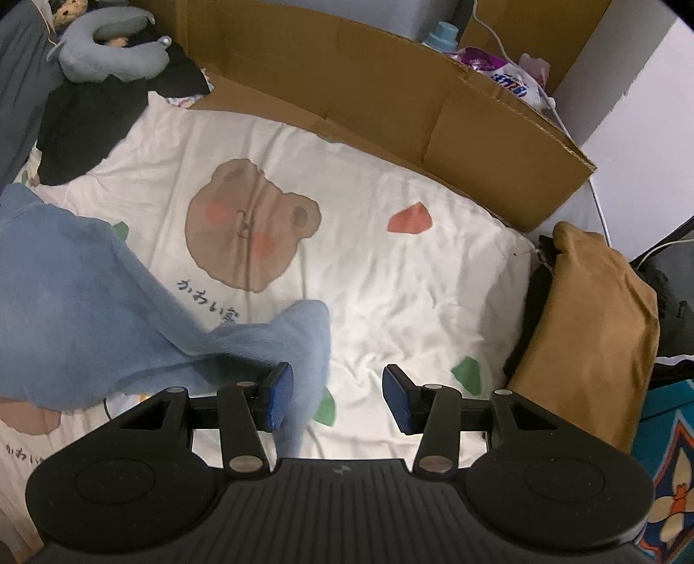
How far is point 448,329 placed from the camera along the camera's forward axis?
1.442ft

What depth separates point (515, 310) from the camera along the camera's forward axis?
1.522 ft

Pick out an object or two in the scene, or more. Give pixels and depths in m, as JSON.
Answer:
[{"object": "folded tan garment", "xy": [590, 334], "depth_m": 0.332}, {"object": "cardboard box", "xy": [391, 96], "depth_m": 0.498}]

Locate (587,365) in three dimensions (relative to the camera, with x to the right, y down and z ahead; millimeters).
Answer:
(307, 105, 321)

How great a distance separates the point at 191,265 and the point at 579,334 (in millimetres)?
530

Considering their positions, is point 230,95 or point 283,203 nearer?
point 283,203

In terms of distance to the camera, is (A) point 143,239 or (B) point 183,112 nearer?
(A) point 143,239

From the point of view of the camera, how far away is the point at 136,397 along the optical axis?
1.008 ft

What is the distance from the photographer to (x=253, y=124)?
0.559m

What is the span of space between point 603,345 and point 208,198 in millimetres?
623

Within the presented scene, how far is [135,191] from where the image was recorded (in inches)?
17.81

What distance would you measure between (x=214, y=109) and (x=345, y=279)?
0.495 meters

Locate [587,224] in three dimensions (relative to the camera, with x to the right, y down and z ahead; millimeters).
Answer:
(430, -106, 459)

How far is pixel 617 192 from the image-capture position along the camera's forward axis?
1.259 ft

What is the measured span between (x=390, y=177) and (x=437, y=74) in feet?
0.669

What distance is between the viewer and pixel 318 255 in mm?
460

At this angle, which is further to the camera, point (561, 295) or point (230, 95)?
point (230, 95)

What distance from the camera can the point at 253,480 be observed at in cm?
5.0
